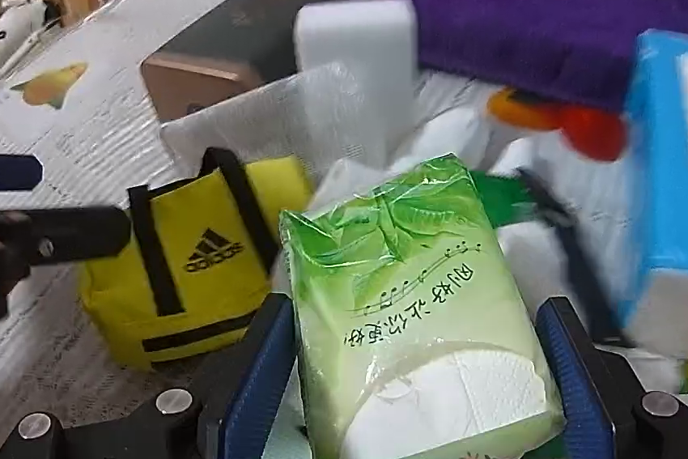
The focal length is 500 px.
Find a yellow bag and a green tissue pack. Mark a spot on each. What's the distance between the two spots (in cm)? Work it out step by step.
Yellow bag: pixel (188, 282), depth ≈ 17.8 cm
Green tissue pack: pixel (422, 367), depth ≈ 9.7 cm
Gap in the image plane ≈ 9.1 cm
Depth gap = 17.8 - 9.7 = 8.1 cm
Total distance = √(gap in the image plane² + depth gap²) = √(9.1² + 8.1²) = 12.2 cm
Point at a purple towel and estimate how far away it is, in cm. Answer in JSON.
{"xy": [544, 15], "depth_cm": 36.0}
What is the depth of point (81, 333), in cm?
17.8
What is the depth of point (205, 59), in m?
0.216
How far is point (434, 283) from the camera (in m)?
0.108
